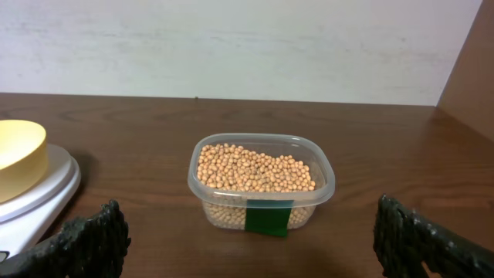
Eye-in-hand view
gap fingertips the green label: 18.4 centimeters
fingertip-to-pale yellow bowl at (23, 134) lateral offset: 27.0 centimeters left
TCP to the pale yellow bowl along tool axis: 20.2 centimeters
